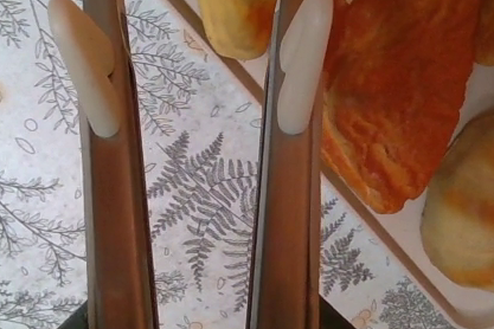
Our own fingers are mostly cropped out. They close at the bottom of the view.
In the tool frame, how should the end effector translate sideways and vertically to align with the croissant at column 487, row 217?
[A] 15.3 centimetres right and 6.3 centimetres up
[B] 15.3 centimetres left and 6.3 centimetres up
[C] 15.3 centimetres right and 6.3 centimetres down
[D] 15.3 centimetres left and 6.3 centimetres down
C
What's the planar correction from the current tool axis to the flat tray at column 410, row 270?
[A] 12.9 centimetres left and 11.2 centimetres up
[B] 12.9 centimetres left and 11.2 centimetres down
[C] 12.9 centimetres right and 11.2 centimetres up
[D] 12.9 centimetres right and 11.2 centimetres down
D
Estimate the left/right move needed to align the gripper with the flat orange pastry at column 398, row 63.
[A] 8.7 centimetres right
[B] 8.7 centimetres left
A
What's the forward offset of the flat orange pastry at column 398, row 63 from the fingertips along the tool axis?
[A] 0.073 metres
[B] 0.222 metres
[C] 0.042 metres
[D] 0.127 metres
D
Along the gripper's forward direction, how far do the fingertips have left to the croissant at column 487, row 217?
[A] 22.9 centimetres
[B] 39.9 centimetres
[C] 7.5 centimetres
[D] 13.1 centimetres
D
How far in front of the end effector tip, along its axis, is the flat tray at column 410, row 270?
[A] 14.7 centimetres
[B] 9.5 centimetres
A
